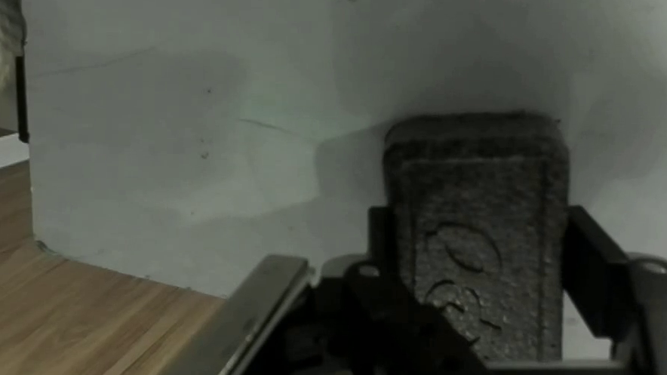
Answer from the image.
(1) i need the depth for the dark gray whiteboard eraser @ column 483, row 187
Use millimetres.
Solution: roughly 141 mm
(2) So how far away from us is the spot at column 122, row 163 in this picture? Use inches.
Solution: roughly 8.0 in
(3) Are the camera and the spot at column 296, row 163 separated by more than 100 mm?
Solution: yes
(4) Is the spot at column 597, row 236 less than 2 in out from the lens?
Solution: no
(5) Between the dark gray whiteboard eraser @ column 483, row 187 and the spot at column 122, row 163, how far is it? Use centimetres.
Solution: roughly 12.9 cm
